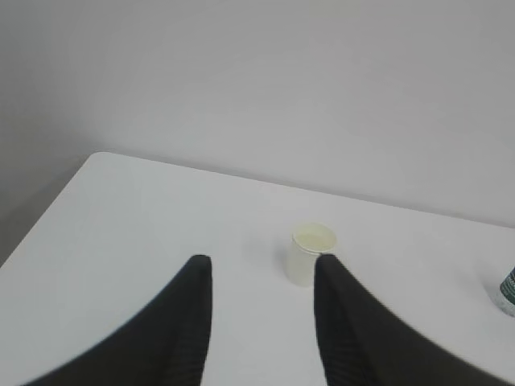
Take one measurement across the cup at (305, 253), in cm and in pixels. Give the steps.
Real size ≈ 10.1 cm
Opposite edges: (290, 279), (322, 225)
Apparent size = √((322 - 290)² + (279 - 225)²) = 63 px
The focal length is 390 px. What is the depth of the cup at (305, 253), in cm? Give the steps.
Distance from the camera = focal length × real size / apparent size = 390 × 10.1 / 63 = 62.5 cm
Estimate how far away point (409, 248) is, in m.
0.766
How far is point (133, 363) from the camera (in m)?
0.067
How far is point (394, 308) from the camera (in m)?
0.628
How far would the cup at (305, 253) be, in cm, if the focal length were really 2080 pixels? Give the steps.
Distance from the camera = focal length × real size / apparent size = 2080 × 10.1 / 63 = 333.5 cm
